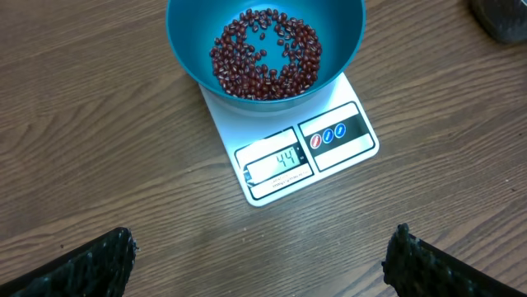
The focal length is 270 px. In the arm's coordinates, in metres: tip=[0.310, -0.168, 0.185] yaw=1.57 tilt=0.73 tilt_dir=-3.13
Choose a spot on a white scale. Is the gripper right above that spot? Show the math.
White scale: pixel (305, 148)
Spot straight below the gripper: (265, 230)
Offset right in the image: about 0.041 m
Offset up in the image: about 0.083 m
Image right, in the arm's axes = (cos(yaw), sin(yaw)) = (cos(1.57), sin(1.57)) = (0.001, 1.000)
Image up, in the arm's axes = (-sin(yaw), cos(yaw)) = (-1.000, 0.001)
Move = offset right * image right + offset up * image up = 0.041 * (0.001, 1.000) + 0.083 * (-1.000, 0.001) = (-0.083, 0.041) m
Target = tip + move = (0.310, -0.168) + (-0.083, 0.041) = (0.227, -0.127) m
Length of the move = sqrt((-0.083)^2 + 0.041^2) = 0.093 m
Lined up (within 0.02 m)? 0.093 >= 0.02, so no
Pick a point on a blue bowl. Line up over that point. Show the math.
Blue bowl: pixel (265, 45)
Spot straight below the gripper: (265, 230)
Offset right in the image: about -0.001 m
Offset up in the image: about 0.189 m
Image right, in the arm's axes = (cos(yaw), sin(yaw)) = (cos(1.57), sin(1.57)) = (0.001, 1.000)
Image up, in the arm's axes = (-sin(yaw), cos(yaw)) = (-1.000, 0.001)
Move = offset right * image right + offset up * image up = -0.001 * (0.001, 1.000) + 0.189 * (-1.000, 0.001) = (-0.189, -0.001) m
Target = tip + move = (0.310, -0.168) + (-0.189, -0.001) = (0.121, -0.169) m
Length of the move = sqrt((-0.189)^2 + (-0.001)^2) = 0.189 m
Lined up to begin with (within 0.02 m)? 0.189 >= 0.02, so no
